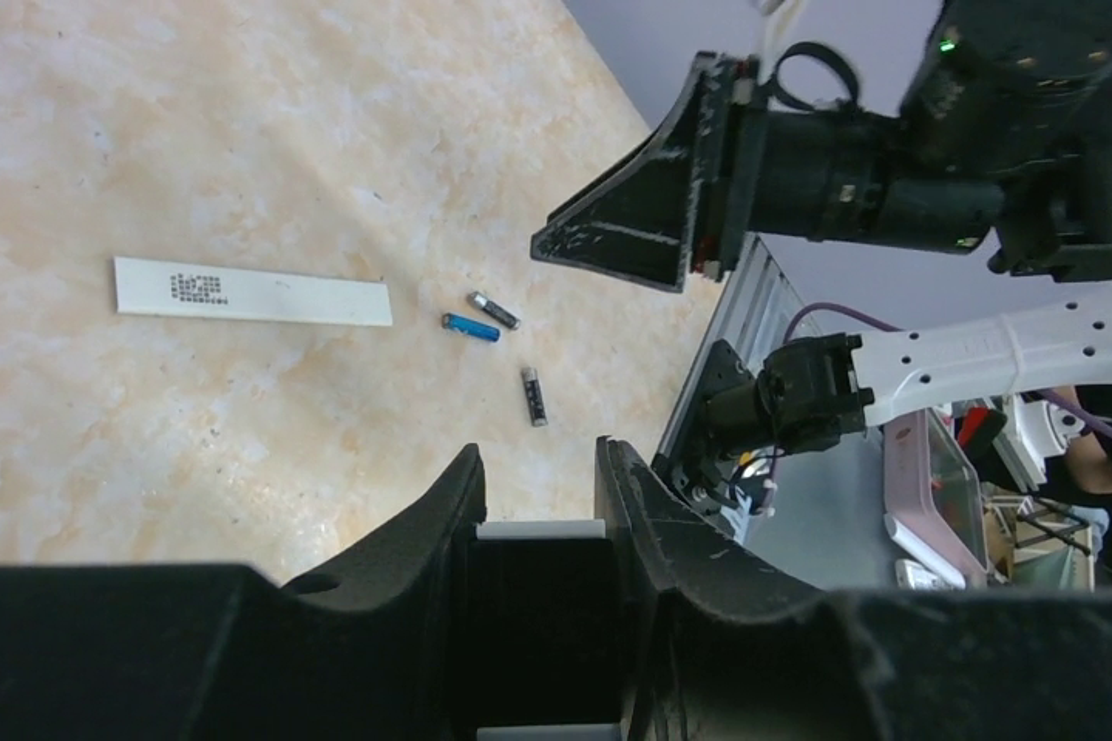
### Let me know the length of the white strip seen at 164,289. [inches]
5.7 in

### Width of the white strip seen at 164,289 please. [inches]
1.1 in

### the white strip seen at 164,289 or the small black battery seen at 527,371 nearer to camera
the white strip

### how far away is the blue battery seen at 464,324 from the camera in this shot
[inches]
18.0 in

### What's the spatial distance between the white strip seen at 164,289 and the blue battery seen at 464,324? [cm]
18.4 cm

